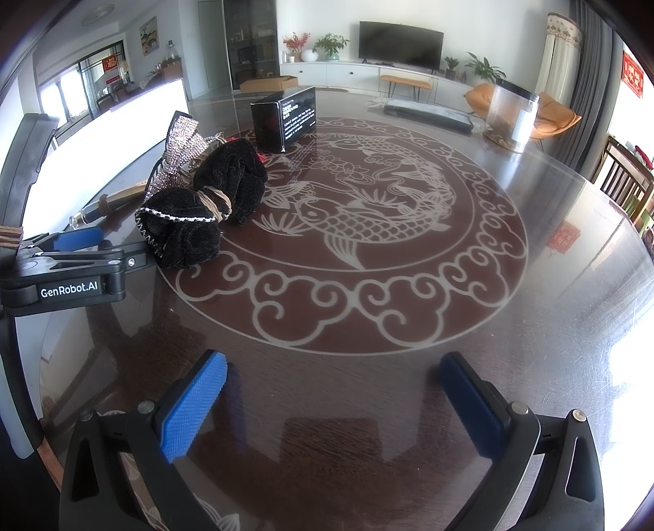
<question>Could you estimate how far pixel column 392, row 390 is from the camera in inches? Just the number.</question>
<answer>4.1</answer>
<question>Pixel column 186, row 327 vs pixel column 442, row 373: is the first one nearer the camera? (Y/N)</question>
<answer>N</answer>
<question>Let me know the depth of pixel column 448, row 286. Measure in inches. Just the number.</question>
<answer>5.4</answer>
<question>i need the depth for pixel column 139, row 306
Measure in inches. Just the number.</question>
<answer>5.1</answer>
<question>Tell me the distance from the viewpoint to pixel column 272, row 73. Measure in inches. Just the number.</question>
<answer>88.4</answer>
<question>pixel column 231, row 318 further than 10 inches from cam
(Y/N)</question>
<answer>N</answer>
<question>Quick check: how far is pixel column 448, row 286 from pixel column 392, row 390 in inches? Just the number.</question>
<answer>2.8</answer>
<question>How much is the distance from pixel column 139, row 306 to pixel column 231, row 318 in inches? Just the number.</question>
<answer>2.8</answer>
